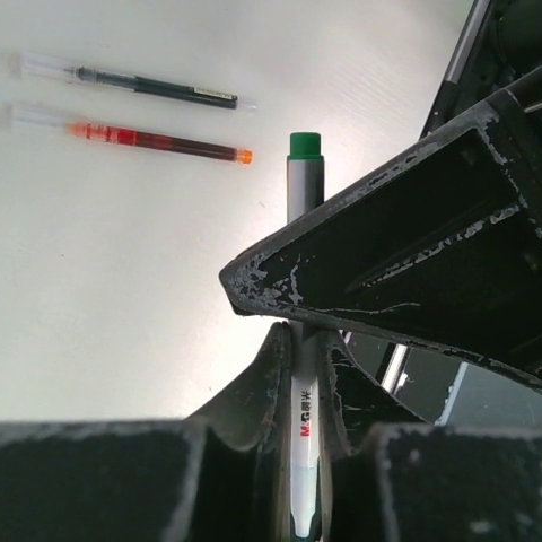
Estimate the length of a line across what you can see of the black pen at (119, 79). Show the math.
True size ≈ 13.8 cm
Edge pixels: (20, 61), (247, 104)
Apparent size = sqrt((247 - 20)^2 + (104 - 61)^2) = 231 px
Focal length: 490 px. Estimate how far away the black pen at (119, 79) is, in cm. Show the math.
Distance = focal length * true size / apparent size = 490 * 13.8 / 231 = 29.3 cm
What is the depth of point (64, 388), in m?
0.30
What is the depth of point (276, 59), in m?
0.34
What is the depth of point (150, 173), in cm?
31.5
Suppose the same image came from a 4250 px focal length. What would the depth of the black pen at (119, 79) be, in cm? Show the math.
Distance = focal length * true size / apparent size = 4250 * 13.8 / 231 = 253.9 cm
